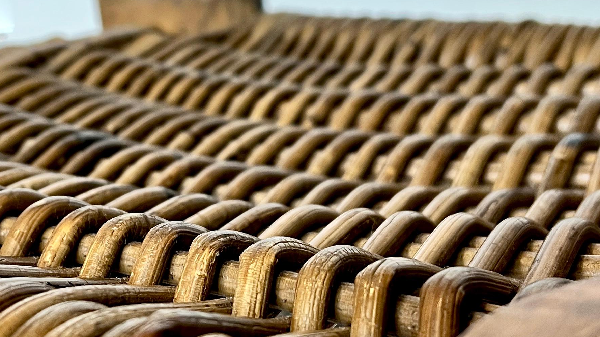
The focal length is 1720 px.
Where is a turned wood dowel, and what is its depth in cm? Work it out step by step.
Pixel: (181, 5)
Endpoints: (98, 7), (262, 3)
Span in pixels = √((262 − 98)² + (7 − 3)²) = 164 px
Physical span ≈ 4.5 cm
Distance = focal length × physical span / span in pixels = 1720 × 4.5 / 164 = 47.2 cm
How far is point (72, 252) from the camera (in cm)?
29.9
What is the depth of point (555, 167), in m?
0.338
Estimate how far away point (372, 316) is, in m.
0.262
